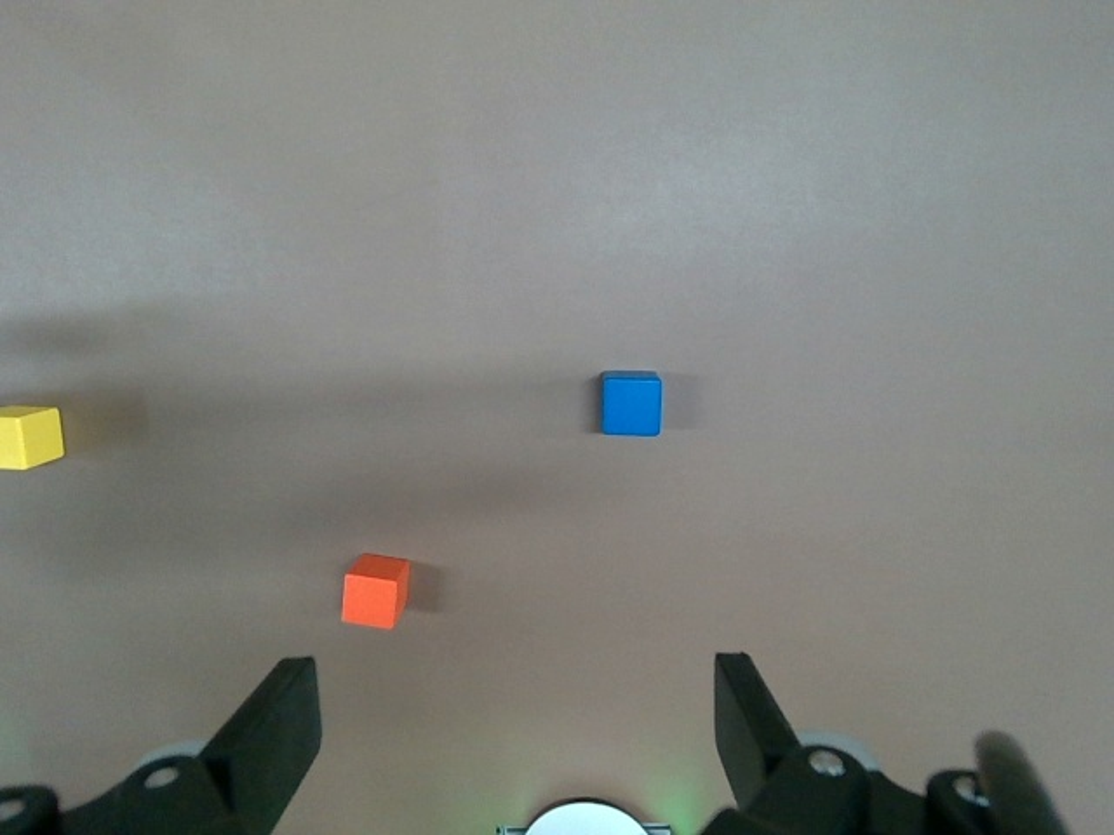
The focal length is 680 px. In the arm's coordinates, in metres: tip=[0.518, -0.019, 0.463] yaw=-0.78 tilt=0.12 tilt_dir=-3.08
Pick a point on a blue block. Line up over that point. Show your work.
Blue block: at (632, 392)
Going straight down, the gripper lands at: (583, 383)
Gap right in the picture ≈ 0.043 m
Gap up in the picture ≈ -0.001 m
Picture right, in the arm's axes = (cos(yaw), sin(yaw)) = (cos(-0.78), sin(-0.78)) = (0.711, -0.703)
Picture up, in the arm's axes = (-sin(yaw), cos(yaw)) = (0.703, 0.711)
Move = gap right × picture right + gap up × picture up = 0.043 × (0.711, -0.703) + (-0.001) × (0.703, 0.711) = (0.030, -0.031) m
New position = tip + move = (0.518, -0.019) + (0.030, -0.031) = (0.548, -0.050) m
Length of the move = √(0.030² + (-0.031)²) = 0.043 m
Lined up before moving (within 0.02 m)? 0.043 ≥ 0.02, so no
